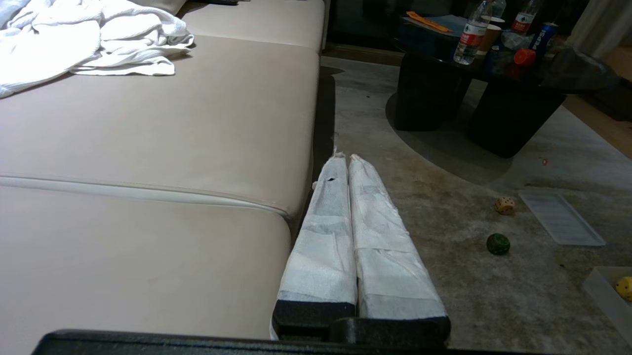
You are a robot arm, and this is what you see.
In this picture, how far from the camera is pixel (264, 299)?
~352 mm.
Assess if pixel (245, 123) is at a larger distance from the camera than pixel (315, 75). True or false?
False.
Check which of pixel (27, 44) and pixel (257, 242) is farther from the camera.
Pixel (27, 44).
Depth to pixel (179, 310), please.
~327 mm.
